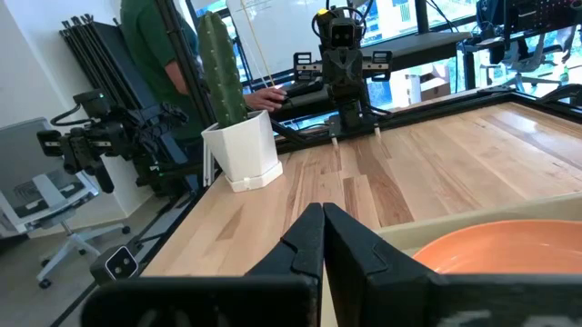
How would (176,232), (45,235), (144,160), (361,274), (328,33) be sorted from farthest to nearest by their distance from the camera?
(45,235)
(144,160)
(328,33)
(176,232)
(361,274)

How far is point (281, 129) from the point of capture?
2.545ft

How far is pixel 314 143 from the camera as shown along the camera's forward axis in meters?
0.780

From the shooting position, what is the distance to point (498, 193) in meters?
0.387

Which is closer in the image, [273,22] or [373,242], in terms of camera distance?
[373,242]

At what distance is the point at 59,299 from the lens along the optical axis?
1.772 meters

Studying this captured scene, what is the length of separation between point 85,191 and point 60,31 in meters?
1.435

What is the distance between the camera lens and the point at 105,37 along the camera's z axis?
8.058 feet

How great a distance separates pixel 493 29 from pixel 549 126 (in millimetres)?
2247

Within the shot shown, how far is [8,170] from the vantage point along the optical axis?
1.609 m

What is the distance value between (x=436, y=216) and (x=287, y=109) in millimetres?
779

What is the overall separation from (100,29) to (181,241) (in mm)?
2737

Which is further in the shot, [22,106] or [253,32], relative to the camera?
[253,32]

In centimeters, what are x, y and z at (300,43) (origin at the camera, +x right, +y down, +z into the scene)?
(3.1, -129.6, 314.5)

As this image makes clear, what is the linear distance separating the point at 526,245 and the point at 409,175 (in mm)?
229

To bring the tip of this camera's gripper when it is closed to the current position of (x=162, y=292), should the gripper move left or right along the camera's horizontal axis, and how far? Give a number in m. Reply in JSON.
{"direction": "left", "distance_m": 0.026}

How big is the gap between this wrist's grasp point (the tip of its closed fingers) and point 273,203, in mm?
435

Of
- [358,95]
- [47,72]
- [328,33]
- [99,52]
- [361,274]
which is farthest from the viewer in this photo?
[99,52]

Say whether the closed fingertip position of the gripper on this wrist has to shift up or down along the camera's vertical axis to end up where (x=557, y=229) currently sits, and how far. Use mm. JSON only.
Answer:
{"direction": "down", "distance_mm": 42}

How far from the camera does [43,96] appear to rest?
224.8 cm

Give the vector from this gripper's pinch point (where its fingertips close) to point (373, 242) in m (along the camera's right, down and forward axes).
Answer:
(0.008, 0.001, -0.037)

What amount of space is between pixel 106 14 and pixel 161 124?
270.5 cm

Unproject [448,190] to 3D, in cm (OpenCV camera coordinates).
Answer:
(22.0, 3.9, 42.6)

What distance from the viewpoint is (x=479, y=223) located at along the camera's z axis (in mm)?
326

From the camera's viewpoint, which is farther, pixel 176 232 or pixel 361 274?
pixel 176 232

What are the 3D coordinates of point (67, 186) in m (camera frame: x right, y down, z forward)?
(-1.440, 0.143, 1.819)

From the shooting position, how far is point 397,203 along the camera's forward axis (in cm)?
43.3
